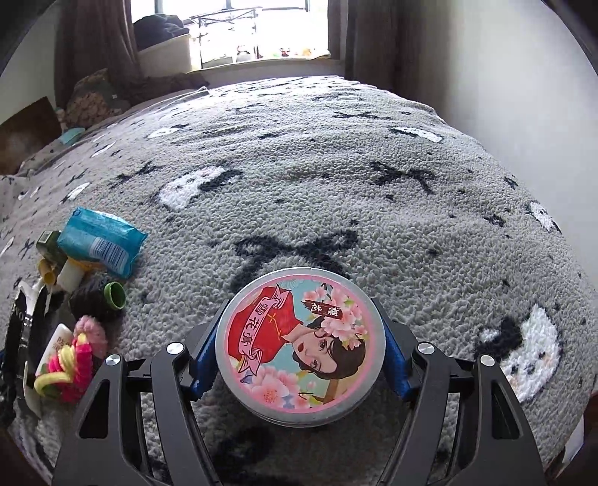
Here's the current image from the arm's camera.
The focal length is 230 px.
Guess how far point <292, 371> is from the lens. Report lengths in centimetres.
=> 7.3cm.
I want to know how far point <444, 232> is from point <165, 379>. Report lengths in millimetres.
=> 195mm.
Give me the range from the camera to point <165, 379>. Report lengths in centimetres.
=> 5.6cm.
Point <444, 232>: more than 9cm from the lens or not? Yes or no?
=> Yes.
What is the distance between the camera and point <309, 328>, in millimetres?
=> 84mm.
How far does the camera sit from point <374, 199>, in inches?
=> 7.7in.
